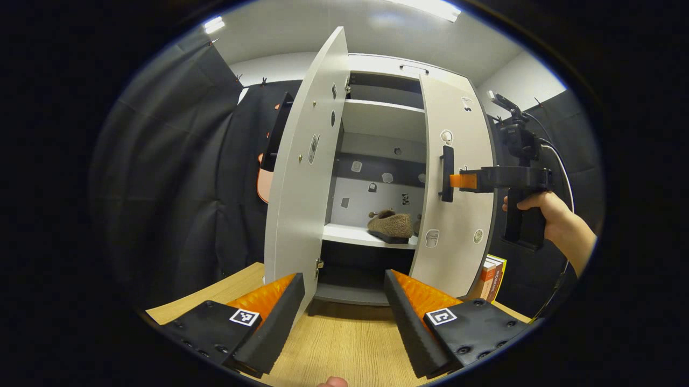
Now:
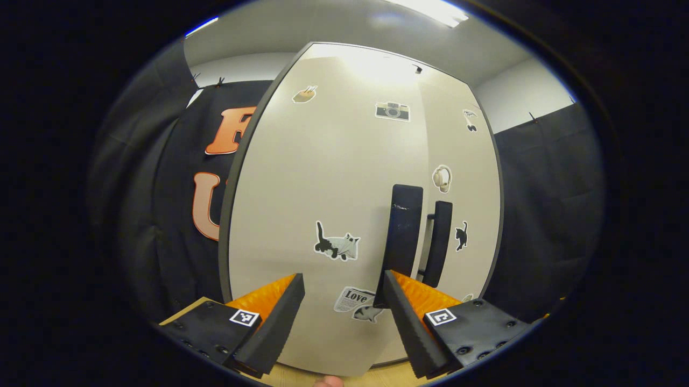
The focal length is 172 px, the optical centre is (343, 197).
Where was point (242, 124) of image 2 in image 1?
hidden
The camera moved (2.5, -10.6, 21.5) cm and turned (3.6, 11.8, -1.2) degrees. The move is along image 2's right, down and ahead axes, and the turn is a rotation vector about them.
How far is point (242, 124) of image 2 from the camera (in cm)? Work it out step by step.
In image 1: hidden, so can't triangulate
Estimated depth ≈ 64.7 cm
